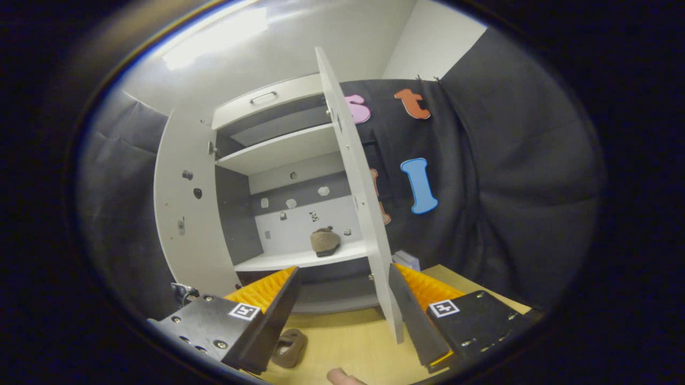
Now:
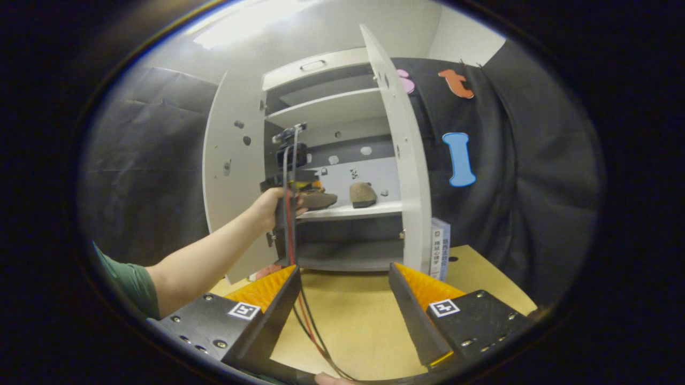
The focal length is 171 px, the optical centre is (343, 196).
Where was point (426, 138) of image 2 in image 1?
[384, 169]
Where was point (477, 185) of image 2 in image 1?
[440, 207]
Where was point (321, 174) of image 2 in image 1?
[280, 219]
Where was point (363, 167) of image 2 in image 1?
[322, 209]
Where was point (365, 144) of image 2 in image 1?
[322, 183]
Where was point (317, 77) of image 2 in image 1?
[269, 112]
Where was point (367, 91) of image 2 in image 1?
[321, 128]
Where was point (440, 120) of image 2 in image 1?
[397, 147]
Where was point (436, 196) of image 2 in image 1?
[400, 227]
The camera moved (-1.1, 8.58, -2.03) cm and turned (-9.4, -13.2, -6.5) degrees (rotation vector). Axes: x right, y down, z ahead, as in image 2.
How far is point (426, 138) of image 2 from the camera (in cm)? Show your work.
In image 1: (384, 169)
Lens distortion: too large to triangulate
Estimated depth ≈ 75.3 cm
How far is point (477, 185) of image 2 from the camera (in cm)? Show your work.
In image 1: (440, 207)
Lens distortion: too large to triangulate
Estimated depth ≈ 70.9 cm
